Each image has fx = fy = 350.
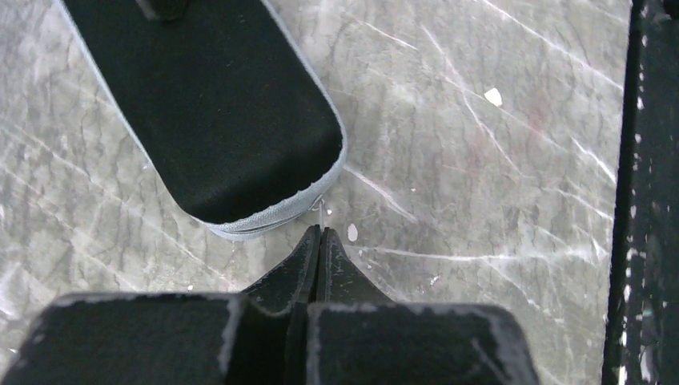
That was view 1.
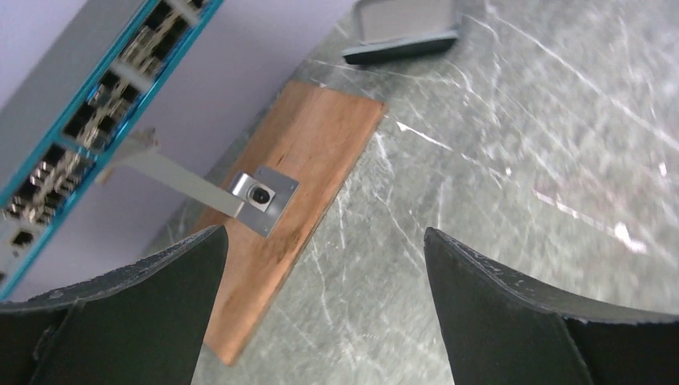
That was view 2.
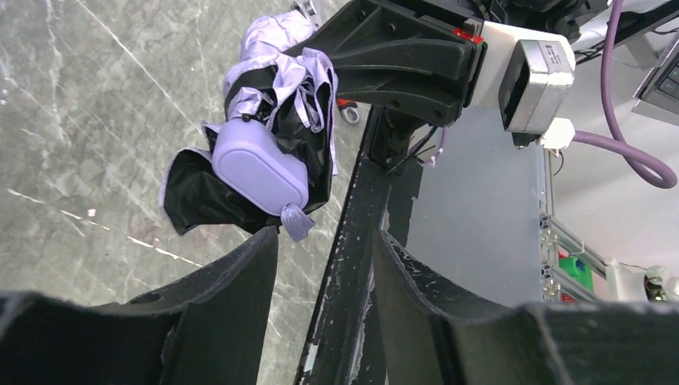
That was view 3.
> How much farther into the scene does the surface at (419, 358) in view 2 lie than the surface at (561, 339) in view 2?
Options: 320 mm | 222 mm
320 mm
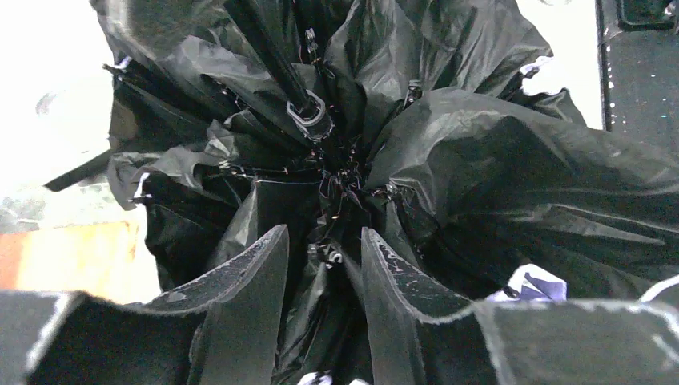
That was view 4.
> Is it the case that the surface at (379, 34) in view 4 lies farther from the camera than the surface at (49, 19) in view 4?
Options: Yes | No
No
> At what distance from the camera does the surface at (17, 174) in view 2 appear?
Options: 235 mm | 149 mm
235 mm
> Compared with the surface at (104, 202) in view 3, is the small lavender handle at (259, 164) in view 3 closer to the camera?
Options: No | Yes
Yes
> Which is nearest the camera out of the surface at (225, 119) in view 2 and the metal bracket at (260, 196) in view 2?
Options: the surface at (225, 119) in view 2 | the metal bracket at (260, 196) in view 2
the metal bracket at (260, 196) in view 2
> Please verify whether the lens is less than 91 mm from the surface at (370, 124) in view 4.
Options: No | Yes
No
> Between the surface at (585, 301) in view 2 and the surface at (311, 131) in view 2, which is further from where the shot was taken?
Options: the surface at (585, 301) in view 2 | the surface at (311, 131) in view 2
the surface at (311, 131) in view 2
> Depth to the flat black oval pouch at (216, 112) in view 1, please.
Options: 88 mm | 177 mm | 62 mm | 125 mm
125 mm
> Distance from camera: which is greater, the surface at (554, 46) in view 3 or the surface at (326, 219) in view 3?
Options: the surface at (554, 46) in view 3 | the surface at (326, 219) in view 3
the surface at (326, 219) in view 3
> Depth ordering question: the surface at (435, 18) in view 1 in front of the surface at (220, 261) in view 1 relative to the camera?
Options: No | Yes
No
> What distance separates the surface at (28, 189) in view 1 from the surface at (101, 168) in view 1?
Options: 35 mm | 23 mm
35 mm
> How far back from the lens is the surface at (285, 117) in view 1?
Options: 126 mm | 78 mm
126 mm
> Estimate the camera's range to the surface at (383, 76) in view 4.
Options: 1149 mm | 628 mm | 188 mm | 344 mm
188 mm
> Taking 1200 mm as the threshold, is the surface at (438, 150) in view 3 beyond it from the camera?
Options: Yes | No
No
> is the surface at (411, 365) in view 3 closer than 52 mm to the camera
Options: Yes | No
No
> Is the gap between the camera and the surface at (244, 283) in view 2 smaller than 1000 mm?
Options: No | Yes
Yes
